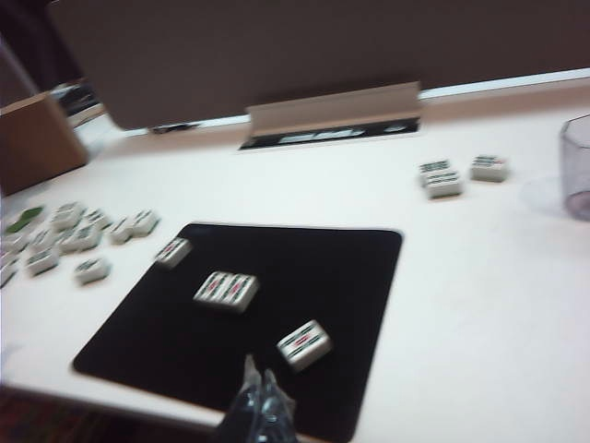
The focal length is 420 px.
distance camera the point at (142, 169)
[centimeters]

94.1 centimeters

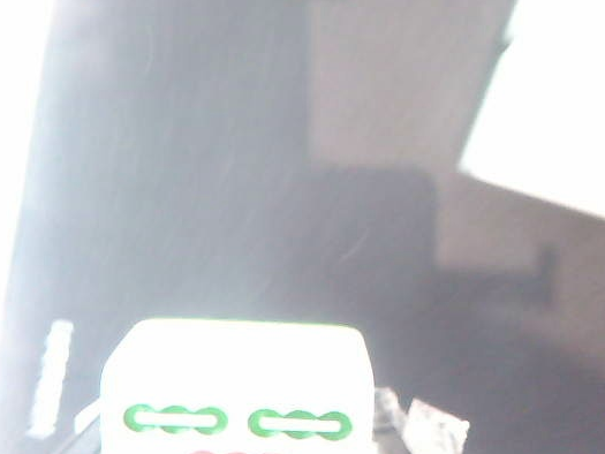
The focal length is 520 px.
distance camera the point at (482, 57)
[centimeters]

13.8 centimeters

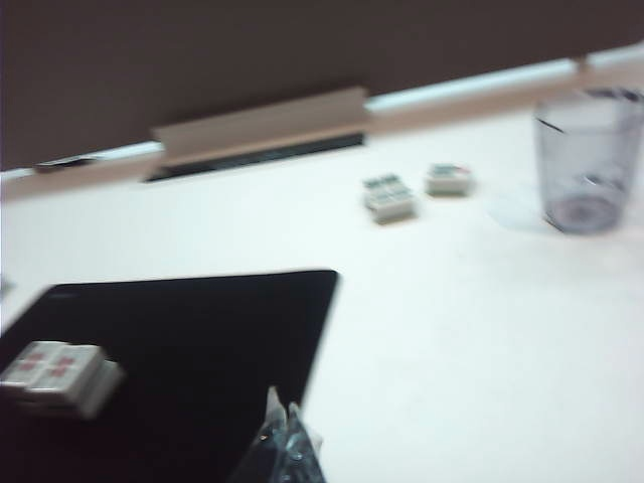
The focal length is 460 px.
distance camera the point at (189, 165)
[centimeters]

76.1 centimeters

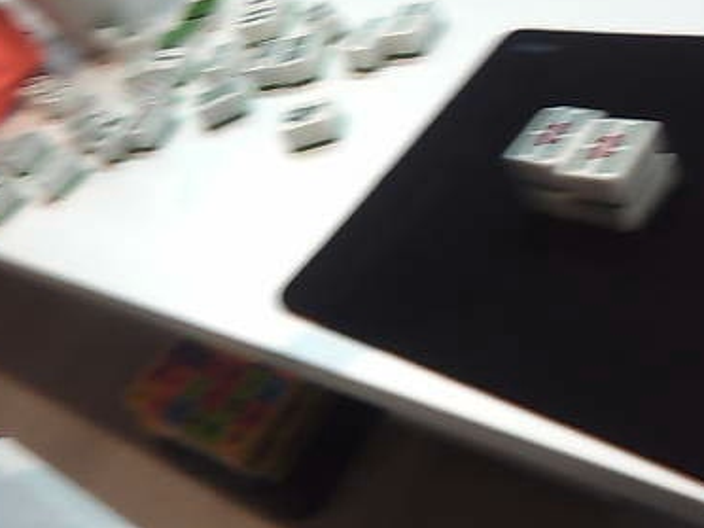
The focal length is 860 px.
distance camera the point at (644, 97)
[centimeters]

53.5 centimeters

